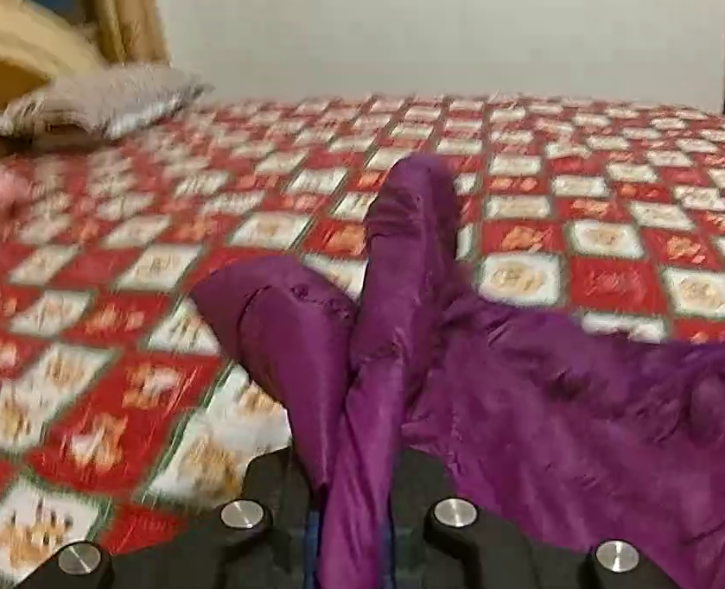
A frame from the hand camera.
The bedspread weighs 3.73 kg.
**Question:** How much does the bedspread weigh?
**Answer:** The bedspread weighs 3.73 kg.

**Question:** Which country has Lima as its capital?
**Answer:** Peru

**Question:** Can you estimate how far the point at column 721, row 61 is from the bed @ column 637, row 228? (Unit: mm) Tell me briefly.
**Answer:** About 2007 mm apart.

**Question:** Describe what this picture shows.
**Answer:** A black gripper holds a bunched purple cloth above a bed with a red and white checked cover, with a pillow at the far left and a pale wall behind.

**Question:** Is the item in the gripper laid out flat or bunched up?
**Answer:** It is bunched up where the gripper holds it.

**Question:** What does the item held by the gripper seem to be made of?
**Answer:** It seems to be made of a thin, slightly shiny fabric.

**Question:** Give me the depth of the point at column 569, row 284. (Unit: mm) Answer in a sentence.
**Answer:** I'd estimate 477 mm.

**Question:** Compared with the point at column 153, row 21, is the bed @ column 637, row 228 farther from the camera?
**Answer:** no

